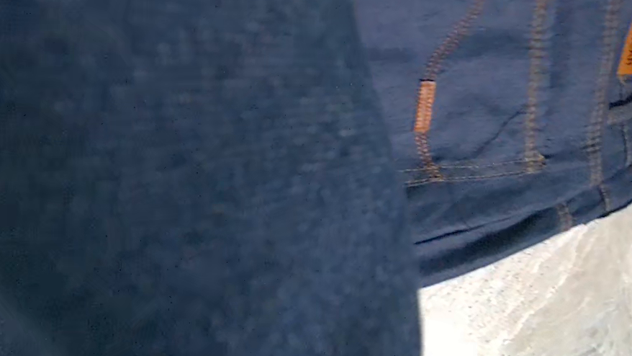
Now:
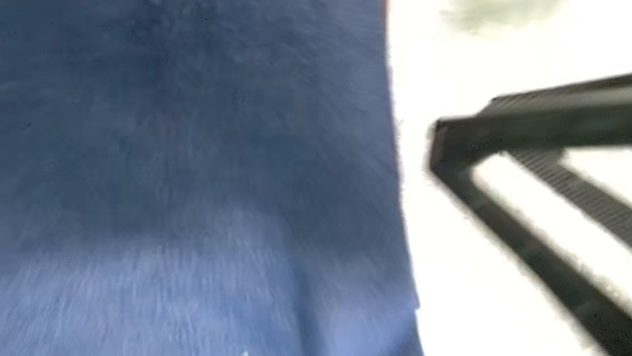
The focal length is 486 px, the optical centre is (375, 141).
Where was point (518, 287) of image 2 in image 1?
out of view
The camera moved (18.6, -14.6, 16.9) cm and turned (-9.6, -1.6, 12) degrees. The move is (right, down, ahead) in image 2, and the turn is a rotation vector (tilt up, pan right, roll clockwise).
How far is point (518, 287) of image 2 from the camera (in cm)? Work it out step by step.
Match in image 1: out of view, so can't triangulate
Depth by eye ≈ 24.1 cm
